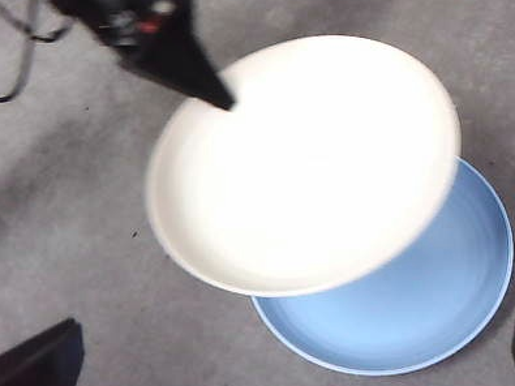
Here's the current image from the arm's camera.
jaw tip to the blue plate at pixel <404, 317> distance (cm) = 32.1
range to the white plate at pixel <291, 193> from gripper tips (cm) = 26.9
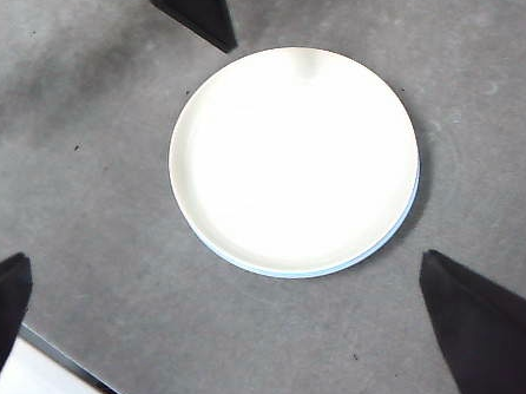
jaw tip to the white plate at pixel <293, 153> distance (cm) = 34.7
